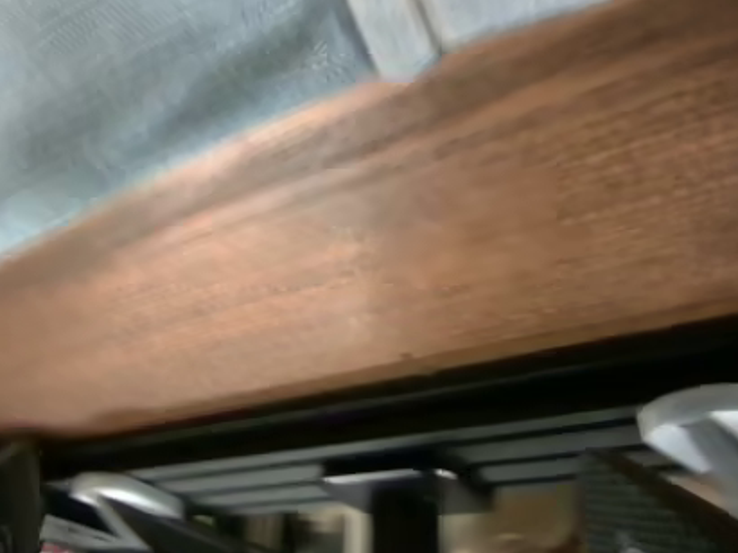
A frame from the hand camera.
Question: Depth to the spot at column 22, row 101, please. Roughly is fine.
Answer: 9 centimeters

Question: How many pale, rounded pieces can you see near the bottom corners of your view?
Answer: There are two pale, rounded pieces.

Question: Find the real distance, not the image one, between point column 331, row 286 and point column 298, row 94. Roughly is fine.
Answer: 7 centimeters

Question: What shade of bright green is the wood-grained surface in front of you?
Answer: It's brown, not green.

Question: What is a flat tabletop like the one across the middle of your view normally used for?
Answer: Putting things on.

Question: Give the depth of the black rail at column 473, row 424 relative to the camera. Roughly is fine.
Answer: 17 centimeters

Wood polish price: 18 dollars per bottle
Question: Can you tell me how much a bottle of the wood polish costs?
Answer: 18 dollars.

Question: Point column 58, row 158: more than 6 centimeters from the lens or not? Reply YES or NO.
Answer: YES

